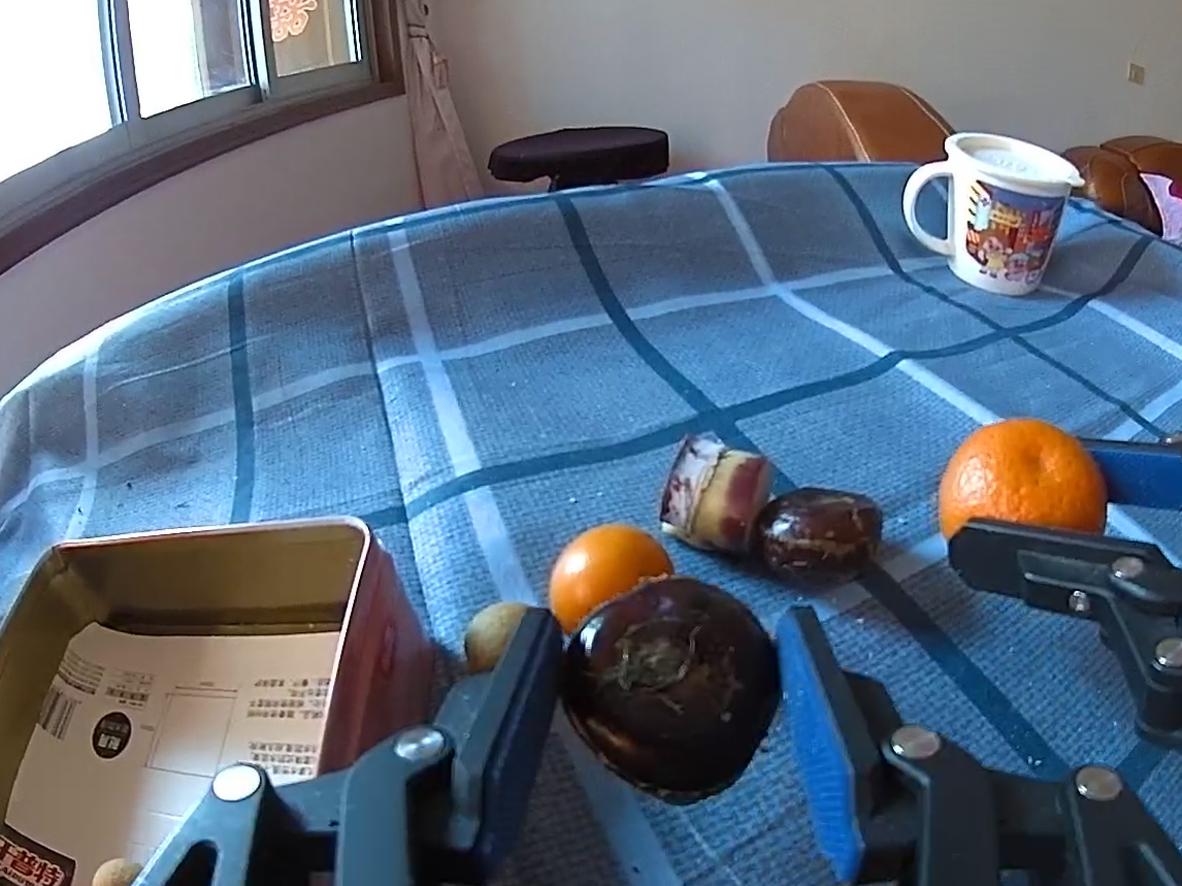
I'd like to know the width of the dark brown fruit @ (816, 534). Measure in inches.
That'd be about 1.5 in.

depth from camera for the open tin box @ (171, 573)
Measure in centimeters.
Somewhere near 15.6 cm.

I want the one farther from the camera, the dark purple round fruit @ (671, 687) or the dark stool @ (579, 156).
The farther one is the dark stool.

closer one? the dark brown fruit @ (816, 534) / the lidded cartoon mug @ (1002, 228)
Should be the dark brown fruit.

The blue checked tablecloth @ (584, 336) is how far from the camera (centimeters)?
I'd estimate 32.6 cm.

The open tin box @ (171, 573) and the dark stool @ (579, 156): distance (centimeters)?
approx 190.3 cm

